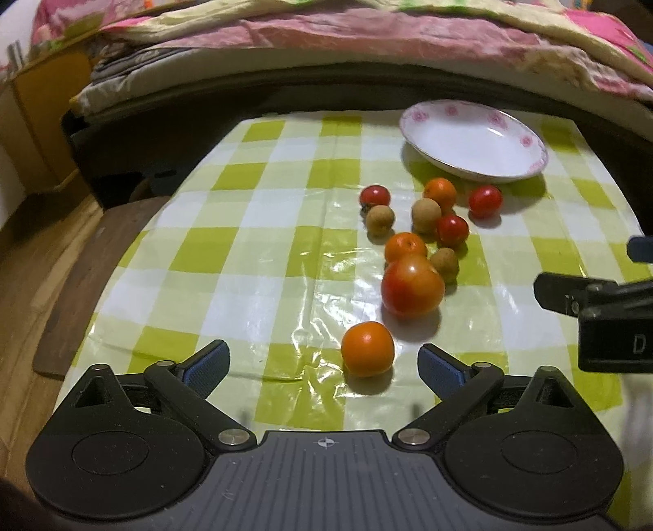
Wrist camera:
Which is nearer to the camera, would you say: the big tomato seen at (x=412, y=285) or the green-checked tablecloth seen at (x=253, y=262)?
That would be the big tomato.

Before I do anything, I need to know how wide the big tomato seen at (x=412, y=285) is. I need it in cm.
Probably around 4 cm.

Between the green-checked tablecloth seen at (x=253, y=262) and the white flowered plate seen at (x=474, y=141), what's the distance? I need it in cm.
It's about 31 cm.

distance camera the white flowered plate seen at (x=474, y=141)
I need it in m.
The camera is 0.34 m from the white flowered plate seen at (x=474, y=141).

